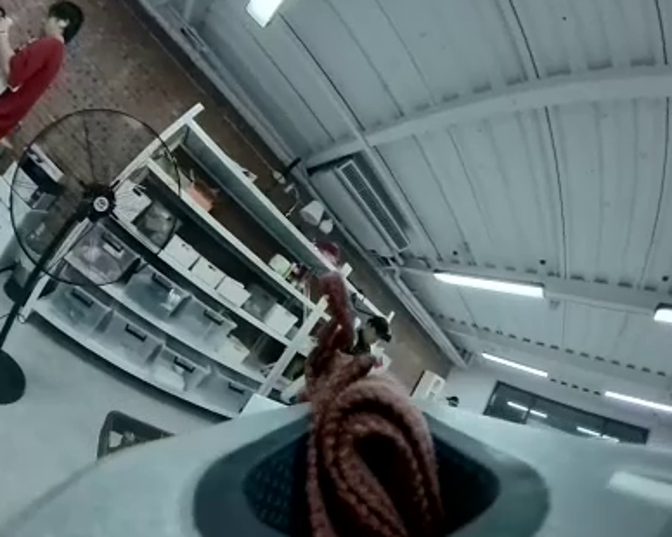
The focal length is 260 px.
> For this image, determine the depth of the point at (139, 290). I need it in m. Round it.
Roughly 1.7 meters.
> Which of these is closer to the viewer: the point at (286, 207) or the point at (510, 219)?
The point at (510, 219).
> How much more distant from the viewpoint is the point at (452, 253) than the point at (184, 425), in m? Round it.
Roughly 1.3 meters.
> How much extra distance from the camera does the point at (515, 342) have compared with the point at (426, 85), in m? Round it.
Roughly 2.2 meters.
